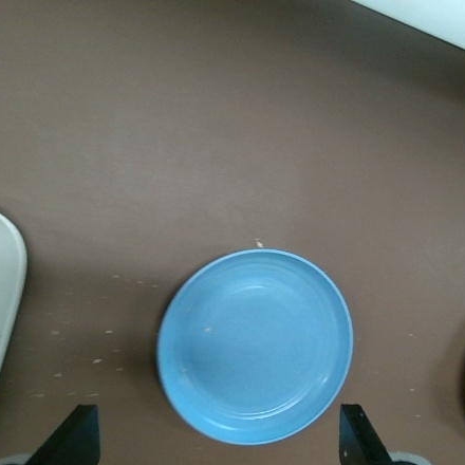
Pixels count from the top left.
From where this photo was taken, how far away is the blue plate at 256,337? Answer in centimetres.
~42.3 centimetres.
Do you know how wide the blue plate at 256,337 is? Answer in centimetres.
~19.9 centimetres.
